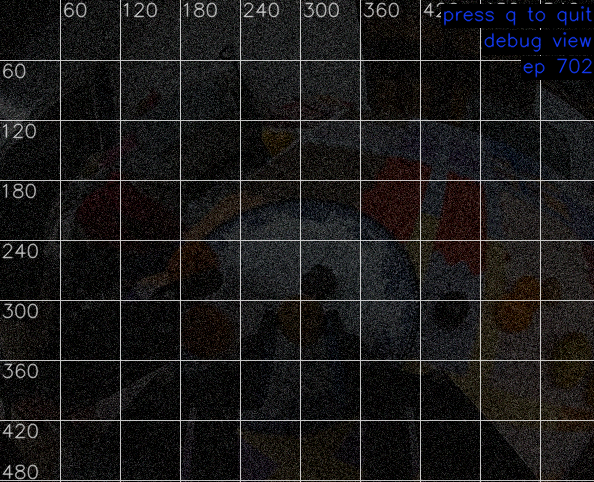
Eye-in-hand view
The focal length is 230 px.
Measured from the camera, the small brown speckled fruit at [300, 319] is 11 cm away.
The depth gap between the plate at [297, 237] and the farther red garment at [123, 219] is 12 cm.
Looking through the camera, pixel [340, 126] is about 42 cm away.
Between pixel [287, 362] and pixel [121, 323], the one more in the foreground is pixel [121, 323].
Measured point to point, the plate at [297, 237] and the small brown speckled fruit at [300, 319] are 12 cm apart.
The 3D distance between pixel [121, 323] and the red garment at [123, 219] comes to 39 cm.
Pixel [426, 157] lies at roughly 31 cm from the camera.
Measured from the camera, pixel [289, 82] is 138 cm away.
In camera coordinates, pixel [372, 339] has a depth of 15 cm.
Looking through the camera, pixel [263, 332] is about 10 cm away.
